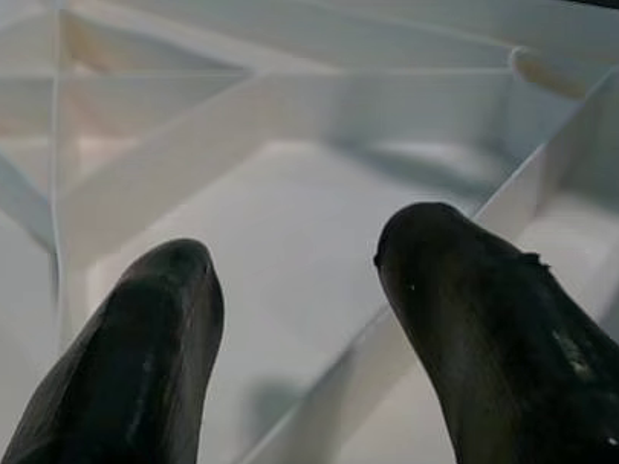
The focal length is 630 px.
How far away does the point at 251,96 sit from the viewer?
22.8cm

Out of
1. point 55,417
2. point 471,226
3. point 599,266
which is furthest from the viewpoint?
point 599,266

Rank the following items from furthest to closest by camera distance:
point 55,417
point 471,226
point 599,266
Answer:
point 599,266, point 471,226, point 55,417

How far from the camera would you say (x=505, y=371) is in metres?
0.069

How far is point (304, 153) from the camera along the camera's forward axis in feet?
0.755

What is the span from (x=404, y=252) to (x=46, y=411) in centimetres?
5.5

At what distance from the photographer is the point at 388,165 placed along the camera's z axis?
22.1 cm

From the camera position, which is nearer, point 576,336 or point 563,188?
point 576,336

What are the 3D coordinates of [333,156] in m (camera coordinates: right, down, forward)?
(0.009, -0.028, 0.228)

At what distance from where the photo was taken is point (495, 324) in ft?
0.238

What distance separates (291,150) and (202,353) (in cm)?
15.6

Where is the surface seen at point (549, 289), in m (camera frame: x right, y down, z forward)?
(0.027, 0.006, 0.075)

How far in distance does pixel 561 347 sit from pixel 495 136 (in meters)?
0.165

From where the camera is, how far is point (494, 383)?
0.071 meters

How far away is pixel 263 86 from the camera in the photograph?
0.230 metres

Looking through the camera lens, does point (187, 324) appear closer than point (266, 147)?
Yes

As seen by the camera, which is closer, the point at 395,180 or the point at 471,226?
the point at 471,226

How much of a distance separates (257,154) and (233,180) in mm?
16

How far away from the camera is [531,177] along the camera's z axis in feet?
0.590

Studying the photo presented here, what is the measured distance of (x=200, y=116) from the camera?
21.4 centimetres

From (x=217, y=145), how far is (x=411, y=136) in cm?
7.0

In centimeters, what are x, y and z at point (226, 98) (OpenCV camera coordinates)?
(-3.0, -4.8, 22.1)

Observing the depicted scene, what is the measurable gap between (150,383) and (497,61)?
0.195 metres
